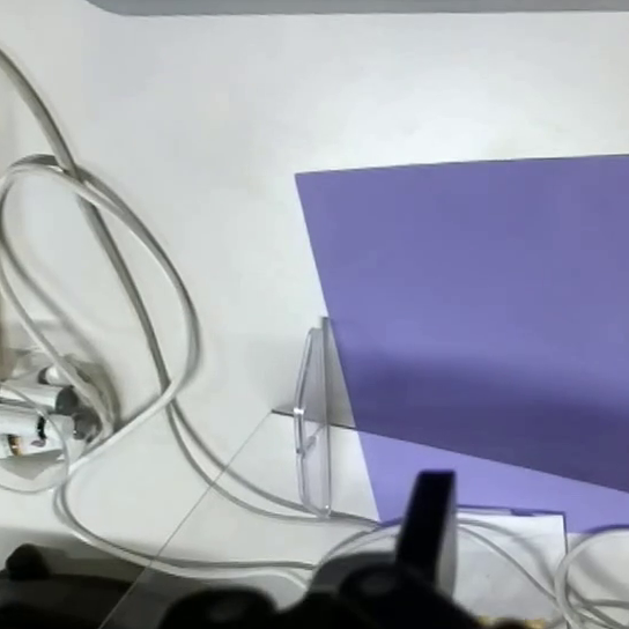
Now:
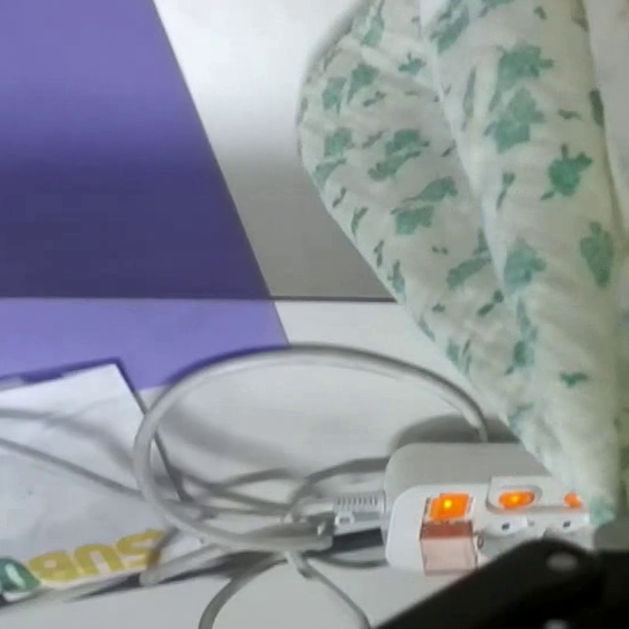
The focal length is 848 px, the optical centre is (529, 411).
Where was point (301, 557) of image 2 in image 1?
out of view
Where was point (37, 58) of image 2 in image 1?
[586, 359]
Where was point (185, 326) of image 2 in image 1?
[607, 504]
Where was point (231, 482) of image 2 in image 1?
[597, 603]
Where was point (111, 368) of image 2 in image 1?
[559, 517]
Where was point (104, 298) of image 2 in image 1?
[570, 479]
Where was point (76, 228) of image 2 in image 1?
[571, 440]
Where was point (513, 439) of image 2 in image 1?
out of view
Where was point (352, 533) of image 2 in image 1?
out of view
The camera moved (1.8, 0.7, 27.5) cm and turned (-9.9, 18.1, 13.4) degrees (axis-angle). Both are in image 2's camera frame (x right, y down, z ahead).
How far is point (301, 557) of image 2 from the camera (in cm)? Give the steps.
Match in image 1: out of view, so can't triangulate
Depth ≈ 55.7 cm
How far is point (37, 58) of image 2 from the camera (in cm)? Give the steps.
Match in image 1: (586, 359)
Lens distortion: small
Corrected for the turn = (586, 359) rotated by (9.9, -18.1, -13.4) degrees = (280, 225)
Parallax in x = 280 − 37 = 243 px
Pixels from centre = 280 − 529 = -249 px
Depth = (focal length × move right − pixels from centre × move ahead) ÷ parallax = (848 × 1.8 − (-249) × 27.5) ÷ 243 = (1526.4 − (-6847.5)) ÷ 243 = 8373.9 ÷ 243 = 34.5 cm
